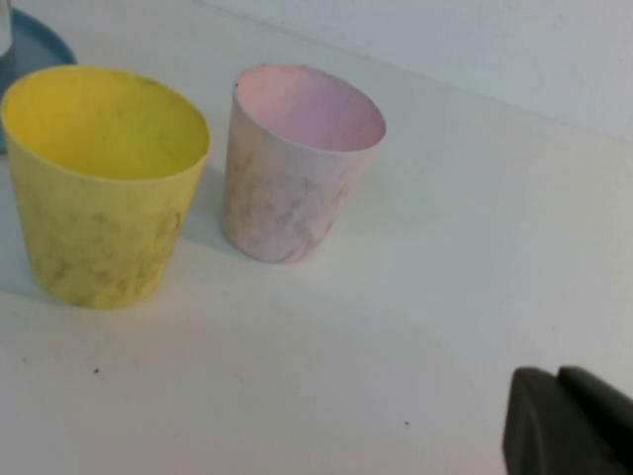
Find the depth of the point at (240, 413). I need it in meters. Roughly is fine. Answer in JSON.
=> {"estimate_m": 0.30}
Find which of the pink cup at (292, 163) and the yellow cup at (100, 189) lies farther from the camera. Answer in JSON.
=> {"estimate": "pink cup"}
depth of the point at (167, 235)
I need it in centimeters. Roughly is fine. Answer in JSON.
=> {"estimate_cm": 29}
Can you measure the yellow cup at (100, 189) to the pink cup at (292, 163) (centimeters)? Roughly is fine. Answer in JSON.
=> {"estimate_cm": 10}
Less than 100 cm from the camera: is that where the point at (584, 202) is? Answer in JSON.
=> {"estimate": true}
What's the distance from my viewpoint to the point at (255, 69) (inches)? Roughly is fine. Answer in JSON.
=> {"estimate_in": 13}
